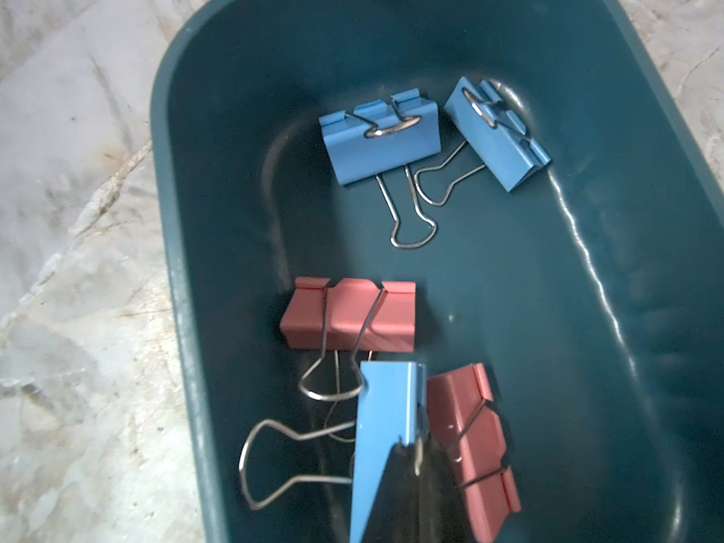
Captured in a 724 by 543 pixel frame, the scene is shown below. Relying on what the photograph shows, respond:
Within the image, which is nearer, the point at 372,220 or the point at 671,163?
the point at 671,163

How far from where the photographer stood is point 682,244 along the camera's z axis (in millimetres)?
120

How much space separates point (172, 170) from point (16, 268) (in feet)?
0.397

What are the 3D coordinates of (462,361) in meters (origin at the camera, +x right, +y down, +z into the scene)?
(0.044, 0.035, 0.166)

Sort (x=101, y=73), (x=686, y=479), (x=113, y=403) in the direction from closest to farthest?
(x=686, y=479) → (x=113, y=403) → (x=101, y=73)

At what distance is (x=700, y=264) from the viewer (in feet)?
0.379

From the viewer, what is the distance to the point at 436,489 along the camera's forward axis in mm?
78

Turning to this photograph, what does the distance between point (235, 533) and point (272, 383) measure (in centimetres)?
4.9

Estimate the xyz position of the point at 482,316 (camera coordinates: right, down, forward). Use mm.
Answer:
(54, 18, 168)

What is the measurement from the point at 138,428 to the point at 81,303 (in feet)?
0.186

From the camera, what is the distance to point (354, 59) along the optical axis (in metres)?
0.174

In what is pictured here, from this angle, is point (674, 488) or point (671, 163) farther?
point (674, 488)

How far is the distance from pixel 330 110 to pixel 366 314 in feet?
0.322

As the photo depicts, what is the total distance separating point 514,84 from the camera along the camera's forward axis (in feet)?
0.591

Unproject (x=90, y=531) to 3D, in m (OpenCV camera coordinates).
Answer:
(-0.098, 0.089, 0.171)

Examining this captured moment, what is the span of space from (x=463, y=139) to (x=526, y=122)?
0.109 ft

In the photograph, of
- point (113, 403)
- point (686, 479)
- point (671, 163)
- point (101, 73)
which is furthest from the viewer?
point (101, 73)

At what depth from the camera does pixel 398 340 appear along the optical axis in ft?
0.510

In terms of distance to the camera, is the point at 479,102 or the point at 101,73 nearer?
the point at 479,102

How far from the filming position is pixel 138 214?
19.6cm

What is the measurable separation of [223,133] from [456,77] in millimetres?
112

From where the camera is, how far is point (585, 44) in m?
0.137

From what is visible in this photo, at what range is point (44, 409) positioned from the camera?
7.16 inches
